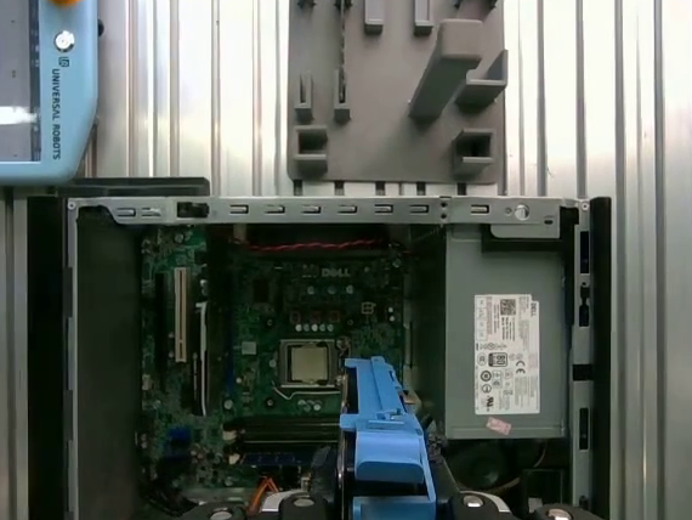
Query: Going by the image alone, is the motherboard seen at (250,327) on the right or the left of the white sticker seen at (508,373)?
Result: Left.
Query: Is the 6 cm finger gap too small to fit the white sticker?
Result: No.
